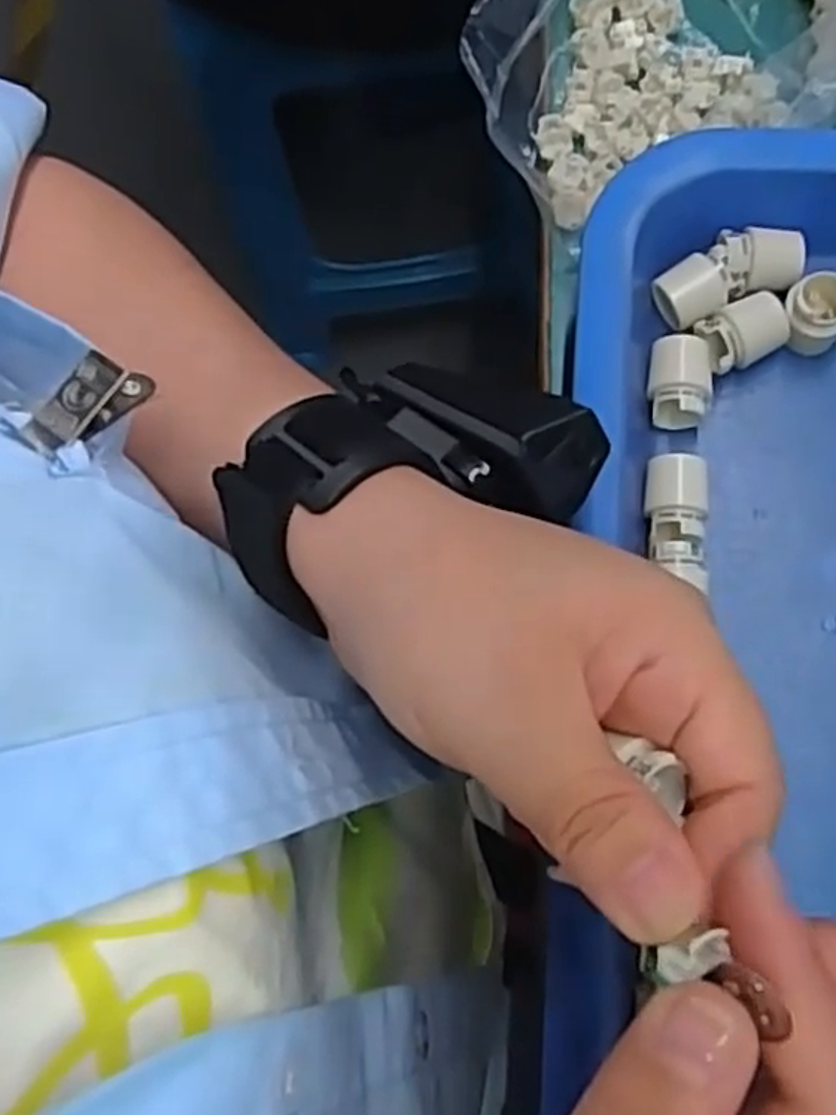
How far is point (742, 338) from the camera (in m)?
0.321
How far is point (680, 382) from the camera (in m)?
0.315
